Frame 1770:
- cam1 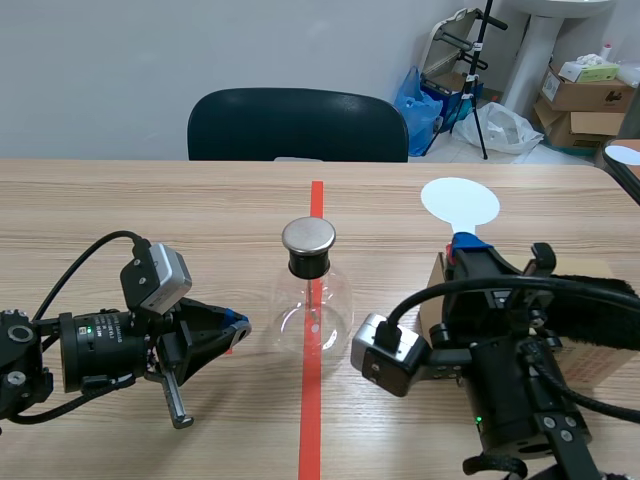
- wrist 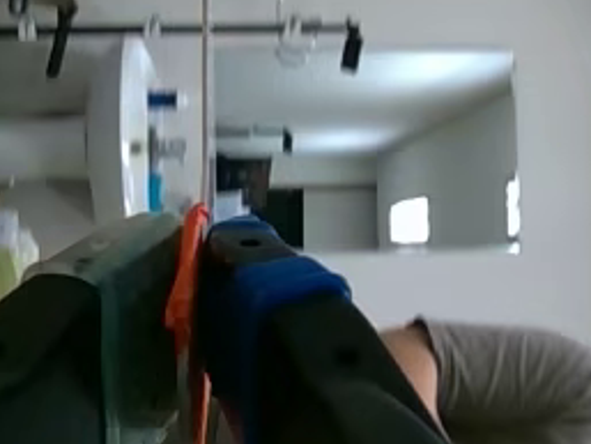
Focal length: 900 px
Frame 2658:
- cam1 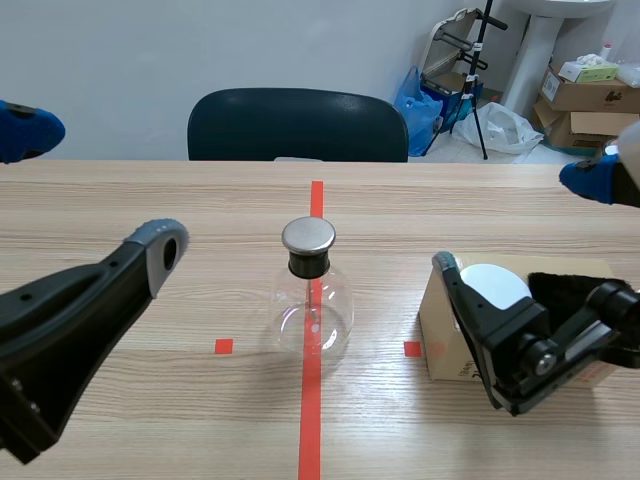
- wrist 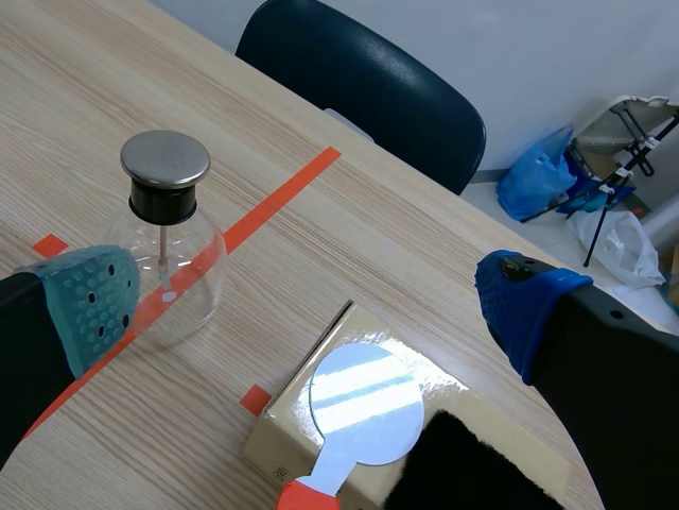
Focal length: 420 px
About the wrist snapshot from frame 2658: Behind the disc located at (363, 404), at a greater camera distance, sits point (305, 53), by 0.4 m.
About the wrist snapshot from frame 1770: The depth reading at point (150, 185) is 2.4 m.
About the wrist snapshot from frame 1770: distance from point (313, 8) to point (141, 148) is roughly 0.6 m
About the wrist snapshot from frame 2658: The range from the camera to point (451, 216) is 0.5 m.
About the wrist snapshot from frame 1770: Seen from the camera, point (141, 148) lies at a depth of 2.3 m.
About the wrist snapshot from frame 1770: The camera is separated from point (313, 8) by 2.5 m.
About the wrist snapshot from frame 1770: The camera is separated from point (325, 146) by 3.2 m.
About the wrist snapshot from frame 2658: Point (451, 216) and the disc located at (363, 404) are 0.4 m apart.
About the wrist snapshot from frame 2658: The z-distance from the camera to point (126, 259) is 0.1 m.
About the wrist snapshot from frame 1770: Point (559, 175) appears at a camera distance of 2.5 m.
